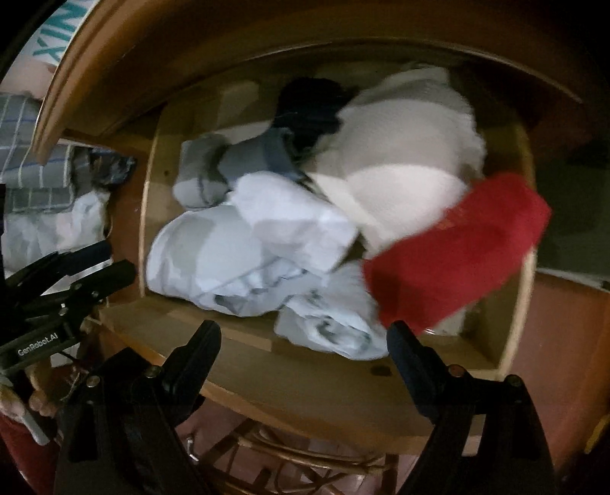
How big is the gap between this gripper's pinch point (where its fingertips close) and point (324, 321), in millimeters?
20

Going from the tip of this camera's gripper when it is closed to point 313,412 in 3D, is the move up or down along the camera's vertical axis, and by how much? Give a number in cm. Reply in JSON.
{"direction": "down", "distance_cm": 4.3}

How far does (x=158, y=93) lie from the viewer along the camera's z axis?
10.6cm

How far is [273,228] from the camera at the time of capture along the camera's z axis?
0.155 m

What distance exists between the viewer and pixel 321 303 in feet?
0.497

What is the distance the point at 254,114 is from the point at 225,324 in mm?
232

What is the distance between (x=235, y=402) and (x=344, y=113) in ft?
0.735

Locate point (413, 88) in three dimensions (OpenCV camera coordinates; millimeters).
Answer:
(84, -131, 130)

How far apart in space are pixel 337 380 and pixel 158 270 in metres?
0.197

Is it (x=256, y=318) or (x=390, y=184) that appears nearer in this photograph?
(x=390, y=184)

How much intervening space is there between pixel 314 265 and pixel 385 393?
100 mm

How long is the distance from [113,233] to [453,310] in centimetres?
117.6

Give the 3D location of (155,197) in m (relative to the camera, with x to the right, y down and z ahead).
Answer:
(-0.169, -0.069, 0.223)

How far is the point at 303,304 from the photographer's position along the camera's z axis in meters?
0.157

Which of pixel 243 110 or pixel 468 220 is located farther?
pixel 243 110

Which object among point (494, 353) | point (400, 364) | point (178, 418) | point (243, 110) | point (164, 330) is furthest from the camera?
point (243, 110)

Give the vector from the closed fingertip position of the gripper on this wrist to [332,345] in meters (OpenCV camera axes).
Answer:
(0.017, 0.018, 0.010)

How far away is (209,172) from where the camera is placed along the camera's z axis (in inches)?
8.16

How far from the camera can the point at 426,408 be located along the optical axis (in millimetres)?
60

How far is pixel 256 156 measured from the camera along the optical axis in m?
0.175

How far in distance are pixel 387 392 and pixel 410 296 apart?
61 mm

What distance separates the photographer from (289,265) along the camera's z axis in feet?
0.629

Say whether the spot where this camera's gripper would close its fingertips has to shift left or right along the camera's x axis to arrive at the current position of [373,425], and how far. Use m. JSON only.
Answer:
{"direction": "right", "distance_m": 0.034}

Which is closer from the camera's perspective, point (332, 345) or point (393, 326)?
point (393, 326)

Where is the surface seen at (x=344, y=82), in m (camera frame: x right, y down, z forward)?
(0.043, -0.190, 0.197)

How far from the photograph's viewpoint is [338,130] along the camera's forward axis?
0.175m

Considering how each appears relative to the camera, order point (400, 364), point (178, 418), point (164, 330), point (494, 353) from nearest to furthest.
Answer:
point (178, 418), point (400, 364), point (494, 353), point (164, 330)
